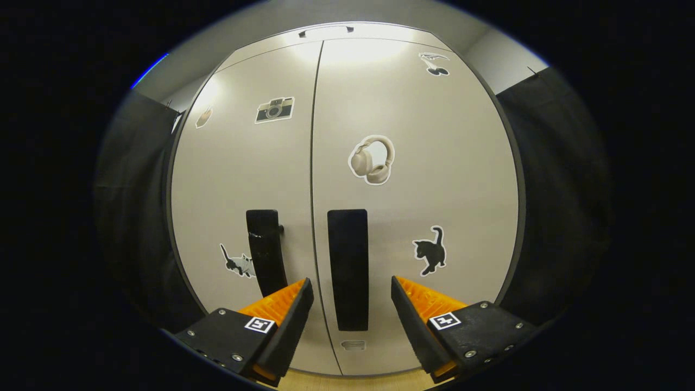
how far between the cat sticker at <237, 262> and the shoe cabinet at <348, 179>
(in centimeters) About 17.6 cm
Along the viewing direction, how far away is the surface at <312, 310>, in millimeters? About 167 mm
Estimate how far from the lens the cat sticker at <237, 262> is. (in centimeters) About 17.0 cm
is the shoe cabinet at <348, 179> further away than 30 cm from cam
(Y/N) N
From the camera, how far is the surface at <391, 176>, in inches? About 6.4 in
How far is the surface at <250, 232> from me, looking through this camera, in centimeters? About 13.2 cm
